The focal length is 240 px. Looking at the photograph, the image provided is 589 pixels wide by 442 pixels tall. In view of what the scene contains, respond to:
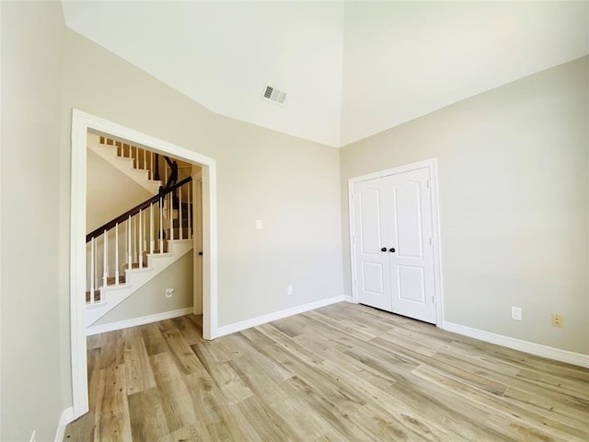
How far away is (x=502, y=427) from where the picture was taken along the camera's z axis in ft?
4.74

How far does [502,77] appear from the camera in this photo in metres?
2.38

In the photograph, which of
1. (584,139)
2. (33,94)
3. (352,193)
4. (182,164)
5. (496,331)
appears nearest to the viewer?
(33,94)

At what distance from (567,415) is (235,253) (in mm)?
2975

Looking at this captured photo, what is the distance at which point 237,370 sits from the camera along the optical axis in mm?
2096

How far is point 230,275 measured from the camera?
2.87 m

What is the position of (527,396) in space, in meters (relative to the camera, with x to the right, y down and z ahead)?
(1.68, 1.26, 1.70)

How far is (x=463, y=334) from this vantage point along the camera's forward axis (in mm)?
2682

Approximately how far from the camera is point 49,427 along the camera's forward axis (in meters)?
1.27

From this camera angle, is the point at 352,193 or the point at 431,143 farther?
the point at 352,193

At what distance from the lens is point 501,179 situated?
245cm

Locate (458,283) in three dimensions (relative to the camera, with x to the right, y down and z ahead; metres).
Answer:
(1.91, 0.72, 2.74)

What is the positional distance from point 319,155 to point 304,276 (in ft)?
6.48

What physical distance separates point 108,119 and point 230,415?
235cm

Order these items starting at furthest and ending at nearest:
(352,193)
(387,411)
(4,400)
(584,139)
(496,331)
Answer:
(352,193)
(496,331)
(584,139)
(387,411)
(4,400)

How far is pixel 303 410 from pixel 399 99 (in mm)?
3421

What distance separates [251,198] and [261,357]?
71.9 inches

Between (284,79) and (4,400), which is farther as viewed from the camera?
(284,79)

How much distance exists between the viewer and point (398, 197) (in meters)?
3.28

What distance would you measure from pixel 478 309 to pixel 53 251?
378 centimetres

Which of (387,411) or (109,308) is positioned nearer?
(387,411)

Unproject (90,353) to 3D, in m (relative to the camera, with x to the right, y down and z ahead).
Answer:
(-2.10, 1.36, 2.44)

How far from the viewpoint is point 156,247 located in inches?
149
